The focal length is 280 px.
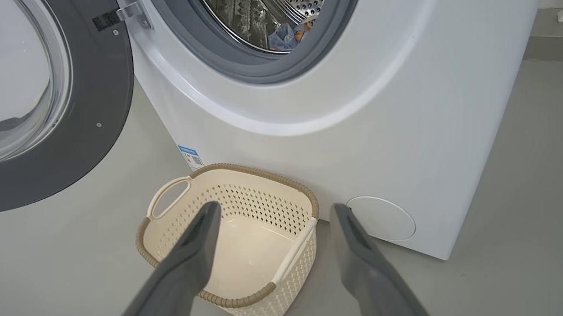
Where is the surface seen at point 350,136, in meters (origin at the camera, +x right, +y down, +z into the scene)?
(0.083, -0.026, 0.341)

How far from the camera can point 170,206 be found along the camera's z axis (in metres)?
0.481

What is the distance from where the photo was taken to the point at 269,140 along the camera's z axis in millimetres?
427

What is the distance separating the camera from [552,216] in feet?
1.418

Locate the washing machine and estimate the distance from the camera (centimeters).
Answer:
[384, 104], 28.9 centimeters

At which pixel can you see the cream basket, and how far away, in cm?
[239,244], 53.4 cm

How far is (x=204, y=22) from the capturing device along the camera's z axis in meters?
0.424

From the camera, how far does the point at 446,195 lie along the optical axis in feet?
1.058

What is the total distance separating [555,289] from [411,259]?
0.176m

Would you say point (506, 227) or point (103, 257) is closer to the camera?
point (506, 227)

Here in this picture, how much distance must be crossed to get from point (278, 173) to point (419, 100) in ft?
0.854

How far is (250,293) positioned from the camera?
1.475ft

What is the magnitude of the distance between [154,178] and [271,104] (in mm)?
518

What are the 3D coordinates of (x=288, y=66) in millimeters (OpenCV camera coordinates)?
(9, -113, 343)

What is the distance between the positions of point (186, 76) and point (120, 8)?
0.134 m

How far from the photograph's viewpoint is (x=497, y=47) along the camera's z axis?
0.693ft

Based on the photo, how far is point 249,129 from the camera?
43.6 cm

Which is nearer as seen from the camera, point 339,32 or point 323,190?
point 339,32

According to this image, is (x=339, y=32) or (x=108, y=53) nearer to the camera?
(x=339, y=32)
